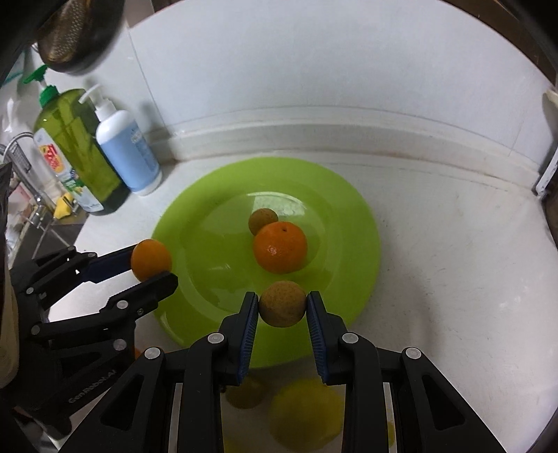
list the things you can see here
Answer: There's a green plate, several round fruits, two pump bottles, part of a sink, a dark pan and black robot grippers.
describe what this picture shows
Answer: Black robot grippers are working over a green plate with round fruit on a white counter, with two pump bottles near a sink at the left.
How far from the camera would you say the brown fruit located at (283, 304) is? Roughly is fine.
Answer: Approx. 108 millimetres.
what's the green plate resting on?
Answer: The green plate is resting on a white countertop.
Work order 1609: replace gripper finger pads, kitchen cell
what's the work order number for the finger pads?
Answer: The work order number is 1609.
